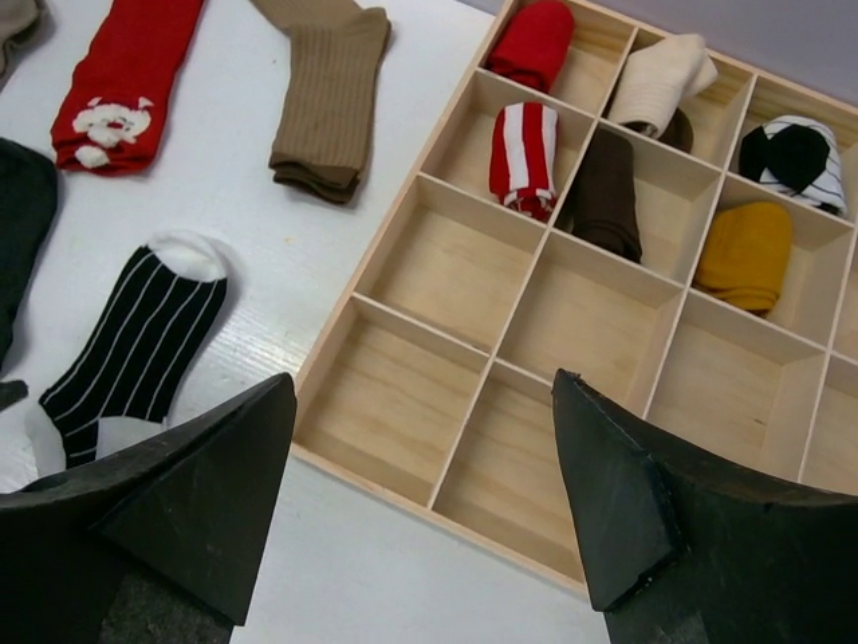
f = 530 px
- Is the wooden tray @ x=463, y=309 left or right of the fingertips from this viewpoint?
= right
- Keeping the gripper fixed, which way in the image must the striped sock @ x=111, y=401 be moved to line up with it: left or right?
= right
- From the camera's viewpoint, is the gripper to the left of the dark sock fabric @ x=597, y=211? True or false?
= True.
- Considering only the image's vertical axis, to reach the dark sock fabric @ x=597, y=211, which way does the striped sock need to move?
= up
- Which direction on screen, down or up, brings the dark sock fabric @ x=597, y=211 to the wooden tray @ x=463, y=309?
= down
